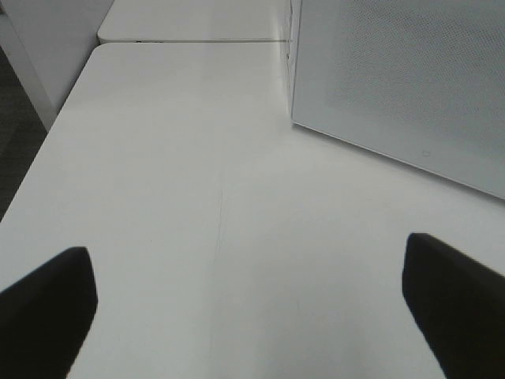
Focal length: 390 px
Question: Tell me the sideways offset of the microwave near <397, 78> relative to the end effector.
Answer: 15.4 centimetres right

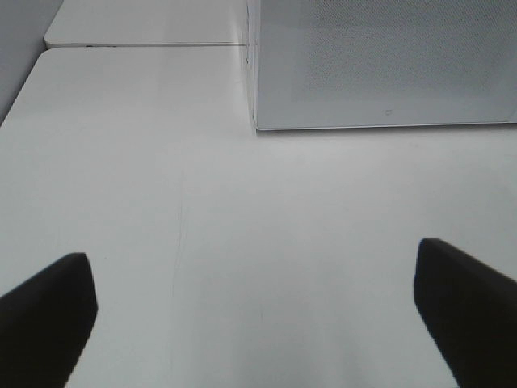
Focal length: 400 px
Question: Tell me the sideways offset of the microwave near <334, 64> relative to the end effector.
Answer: 9.5 centimetres right

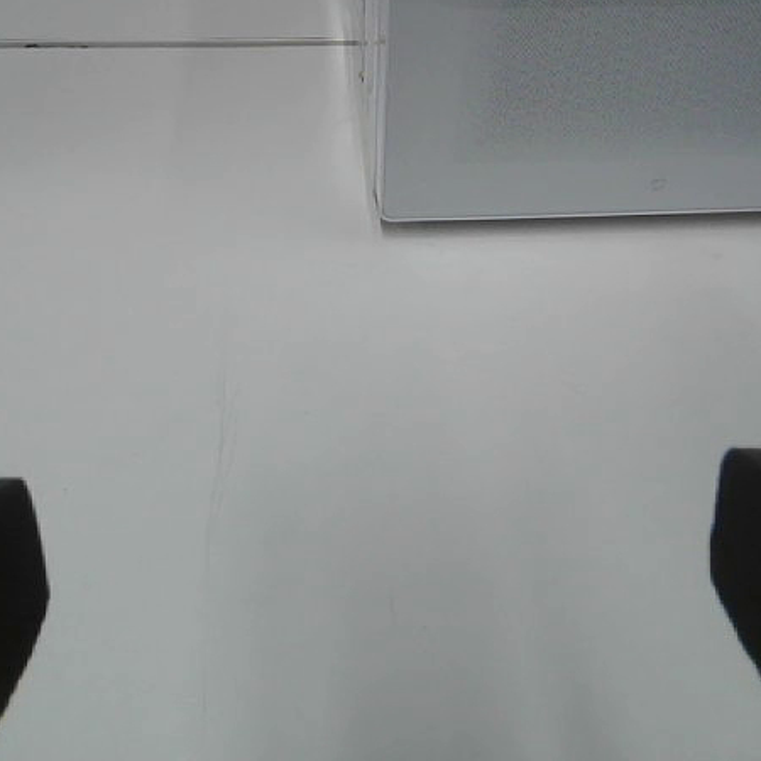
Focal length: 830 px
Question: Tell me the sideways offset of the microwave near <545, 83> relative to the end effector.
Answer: 9.5 centimetres right

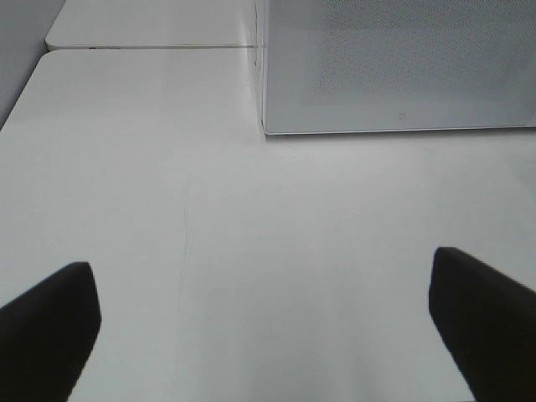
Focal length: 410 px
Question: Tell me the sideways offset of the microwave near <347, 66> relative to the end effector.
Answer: 9.5 centimetres right

